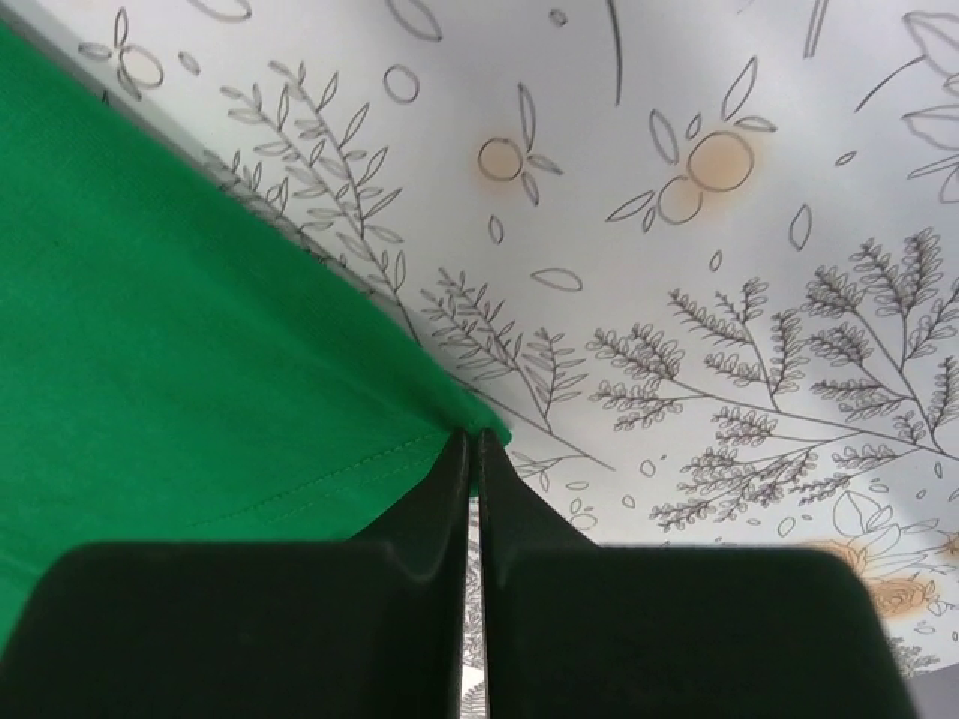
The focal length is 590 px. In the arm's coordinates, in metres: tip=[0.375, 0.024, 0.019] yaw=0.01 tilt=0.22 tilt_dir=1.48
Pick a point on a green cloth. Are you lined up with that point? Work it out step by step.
Green cloth: pixel (204, 388)
Going straight down, the gripper lands at: (474, 423)
Offset right in the image ~ -0.067 m
Offset up in the image ~ 0.013 m
Image right, in the arm's axes = (cos(yaw), sin(yaw)) = (cos(0.01), sin(0.01)) = (1.000, 0.010)
Image up, in the arm's axes = (-sin(yaw), cos(yaw)) = (-0.010, 1.000)
Move = offset right * image right + offset up * image up = -0.067 * (1.000, 0.010) + 0.013 * (-0.010, 1.000) = (-0.067, 0.012) m
Target = tip + move = (0.375, 0.024) + (-0.067, 0.012) = (0.308, 0.036) m
Distance to move = sqrt((-0.067)**2 + 0.012**2) = 0.068 m
Lined up (within 0.02 m)? 0.068 >= 0.02, so no
